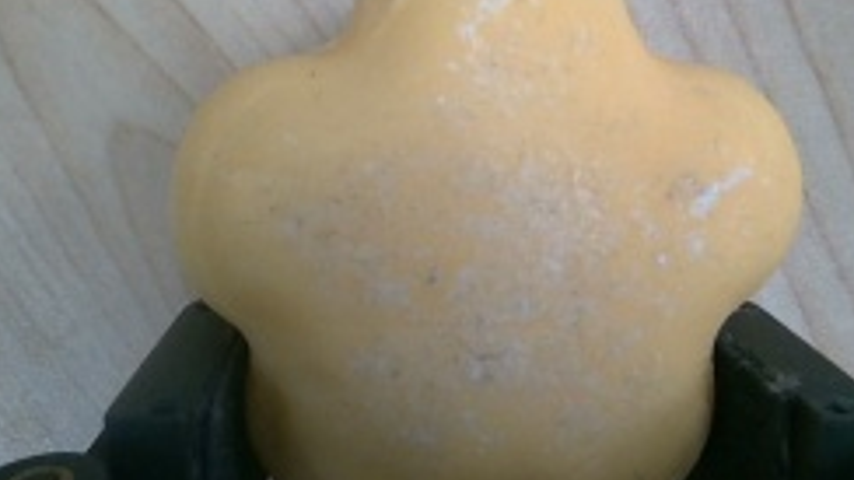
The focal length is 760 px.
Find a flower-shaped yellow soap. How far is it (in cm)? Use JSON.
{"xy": [488, 194], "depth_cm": 6.7}
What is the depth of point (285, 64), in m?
0.07
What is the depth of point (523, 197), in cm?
6.8
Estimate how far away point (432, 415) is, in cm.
7.3
